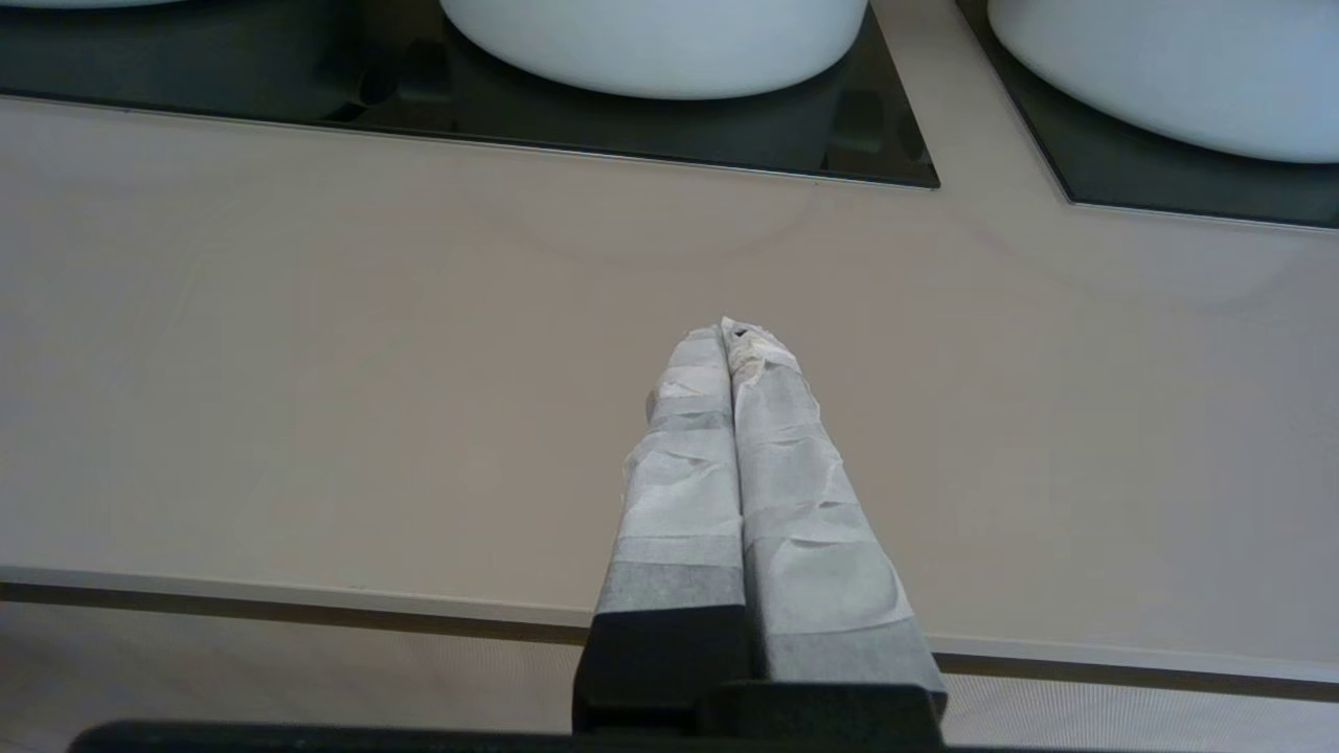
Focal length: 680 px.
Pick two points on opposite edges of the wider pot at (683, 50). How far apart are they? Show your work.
Physical size ≈ 25.7 cm
Opposite edges: (484, 50), (848, 50)
Apparent size = 848 - 484 = 364 px
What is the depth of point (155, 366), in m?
0.29
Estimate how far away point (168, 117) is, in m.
0.40
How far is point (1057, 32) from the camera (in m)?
0.47
